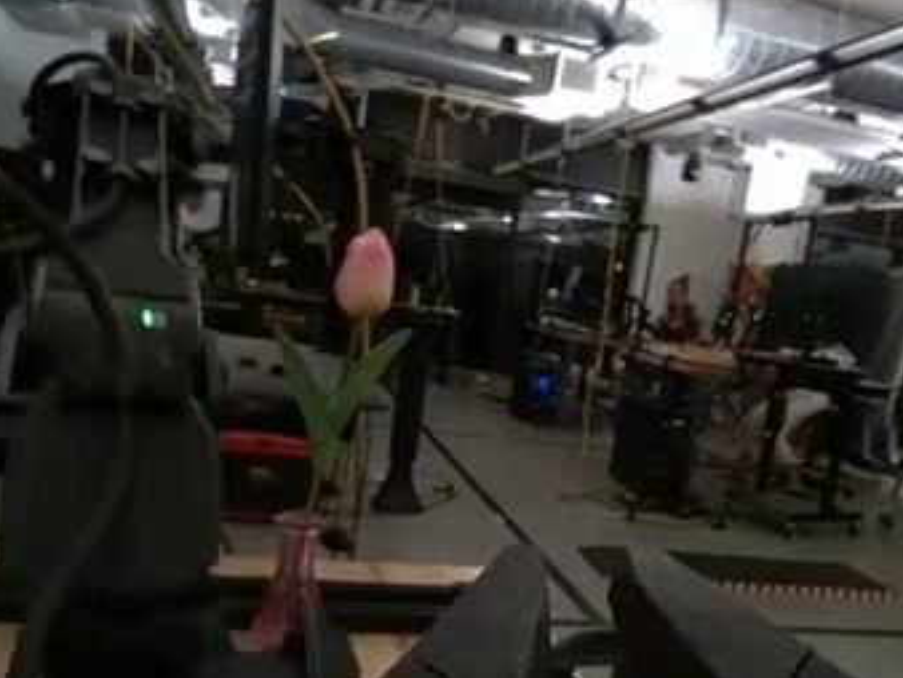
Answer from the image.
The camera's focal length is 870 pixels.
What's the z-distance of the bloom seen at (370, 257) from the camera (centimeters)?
47.3 centimeters.
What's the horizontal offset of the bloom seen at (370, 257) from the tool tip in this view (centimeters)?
8.5 centimeters left.
